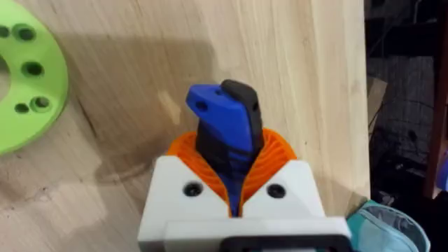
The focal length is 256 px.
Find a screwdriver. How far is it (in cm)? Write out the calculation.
Pixel: (223, 115)
Edge pixels: (200, 153), (264, 140)
Apparent size = √((264 - 200)² + (153 - 140)²) = 65 px
Physical size ≈ 4.3 cm
Distance from the camera = focal length × physical size / apparent size = 256 × 4.3 / 65 = 16.9 cm
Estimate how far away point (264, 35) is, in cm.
23.6
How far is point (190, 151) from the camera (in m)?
0.170
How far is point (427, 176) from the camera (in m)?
0.942
